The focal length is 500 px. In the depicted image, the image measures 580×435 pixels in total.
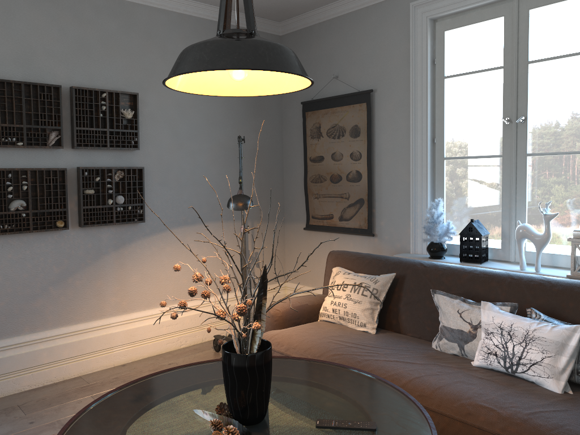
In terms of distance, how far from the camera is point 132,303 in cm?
378

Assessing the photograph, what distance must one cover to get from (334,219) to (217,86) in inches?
97.8

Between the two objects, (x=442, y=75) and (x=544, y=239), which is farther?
(x=442, y=75)

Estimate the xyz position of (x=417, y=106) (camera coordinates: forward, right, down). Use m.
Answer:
(3.58, 0.91, -0.77)

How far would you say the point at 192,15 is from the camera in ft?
13.1

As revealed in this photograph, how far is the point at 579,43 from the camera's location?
284 centimetres

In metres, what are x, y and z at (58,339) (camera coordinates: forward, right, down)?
(3.41, -1.57, 0.85)

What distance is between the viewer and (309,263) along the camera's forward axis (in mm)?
4541

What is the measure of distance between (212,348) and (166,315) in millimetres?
451

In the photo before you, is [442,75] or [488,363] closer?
[488,363]

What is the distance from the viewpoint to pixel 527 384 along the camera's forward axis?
2162 millimetres

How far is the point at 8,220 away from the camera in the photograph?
125 inches

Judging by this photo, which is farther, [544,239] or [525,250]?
[525,250]

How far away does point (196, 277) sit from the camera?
1.87m

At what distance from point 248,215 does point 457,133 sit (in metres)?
1.92

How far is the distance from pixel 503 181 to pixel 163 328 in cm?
268

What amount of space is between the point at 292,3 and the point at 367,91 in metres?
0.96

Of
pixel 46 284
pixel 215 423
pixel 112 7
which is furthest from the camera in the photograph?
pixel 112 7

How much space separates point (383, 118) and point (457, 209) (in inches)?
35.6

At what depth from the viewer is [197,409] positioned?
1846 mm

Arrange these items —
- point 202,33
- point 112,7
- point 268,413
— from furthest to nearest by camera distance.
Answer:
1. point 202,33
2. point 112,7
3. point 268,413

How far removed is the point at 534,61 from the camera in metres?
3.02

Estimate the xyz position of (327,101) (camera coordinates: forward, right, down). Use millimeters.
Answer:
(4189, 314, -943)
